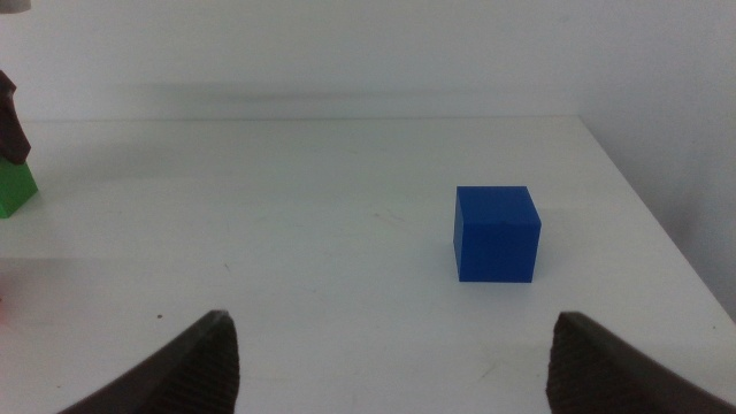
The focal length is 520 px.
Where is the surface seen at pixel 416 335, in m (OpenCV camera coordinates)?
(0.031, 0.083, 0.333)

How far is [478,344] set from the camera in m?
0.325

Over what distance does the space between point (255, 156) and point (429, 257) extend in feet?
0.802

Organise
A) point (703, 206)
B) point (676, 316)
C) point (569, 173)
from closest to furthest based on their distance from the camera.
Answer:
point (676, 316) → point (569, 173) → point (703, 206)

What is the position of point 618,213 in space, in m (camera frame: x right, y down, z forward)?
(0.214, 0.006, 0.447)

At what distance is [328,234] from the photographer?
429 mm

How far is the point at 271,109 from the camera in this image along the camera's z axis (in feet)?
2.083

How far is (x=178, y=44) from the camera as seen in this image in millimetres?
599

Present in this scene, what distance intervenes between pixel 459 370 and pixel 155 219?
0.291 meters

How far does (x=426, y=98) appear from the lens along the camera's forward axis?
0.617 m

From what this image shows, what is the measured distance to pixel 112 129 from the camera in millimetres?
621

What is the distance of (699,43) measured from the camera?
571 mm

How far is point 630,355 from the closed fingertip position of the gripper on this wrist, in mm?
48

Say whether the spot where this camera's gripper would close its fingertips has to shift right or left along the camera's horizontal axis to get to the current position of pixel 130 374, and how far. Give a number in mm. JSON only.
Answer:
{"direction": "left", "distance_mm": 46}

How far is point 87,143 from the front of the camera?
0.588m

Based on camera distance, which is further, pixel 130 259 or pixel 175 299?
pixel 130 259

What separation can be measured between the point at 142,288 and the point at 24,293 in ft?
0.274

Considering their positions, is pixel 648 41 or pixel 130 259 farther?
pixel 648 41

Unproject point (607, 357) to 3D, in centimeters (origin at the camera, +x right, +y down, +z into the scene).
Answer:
(4.3, 2.7, 9.4)

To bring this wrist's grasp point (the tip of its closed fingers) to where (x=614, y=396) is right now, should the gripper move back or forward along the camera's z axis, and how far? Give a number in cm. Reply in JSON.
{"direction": "back", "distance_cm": 2.7}

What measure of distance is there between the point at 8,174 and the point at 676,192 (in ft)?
2.379

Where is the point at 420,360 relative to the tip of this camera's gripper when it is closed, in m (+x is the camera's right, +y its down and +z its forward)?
(0.025, 0.062, 0.198)

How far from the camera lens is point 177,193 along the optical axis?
19.30 inches

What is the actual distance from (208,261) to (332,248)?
0.096 m

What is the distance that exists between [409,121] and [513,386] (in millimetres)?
385

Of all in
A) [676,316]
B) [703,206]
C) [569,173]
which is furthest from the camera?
[703,206]

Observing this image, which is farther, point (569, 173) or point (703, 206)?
point (703, 206)
